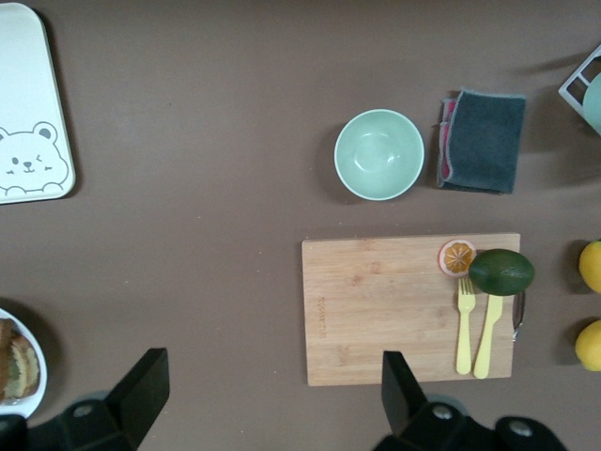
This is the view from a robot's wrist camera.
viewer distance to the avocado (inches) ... 19.4
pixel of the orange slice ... (458, 258)
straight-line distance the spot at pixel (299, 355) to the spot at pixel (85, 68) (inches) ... 21.3
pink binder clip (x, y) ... Not in view
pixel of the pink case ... No pink case in view
